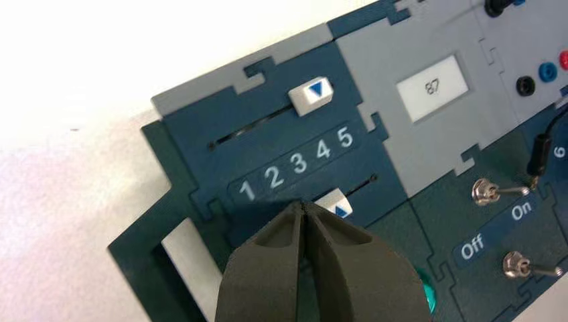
Prompt: For the display near 433,88 and the twin top slider near 311,96, which is farther from the camera?
Response: display

Prompt: For this photo, is the bottom slider near 337,202 or point 156,169 closer to the camera?
Response: bottom slider near 337,202

Prompt: Less than 310 mm from the camera: is that where point 453,27 is? Write 1 for yes and 0 for no.
Response: 1

Prompt: From where the camera is, is point 520,93 the more distant one compared to point 341,130? Write 1 for yes and 0 for no.
Response: 1

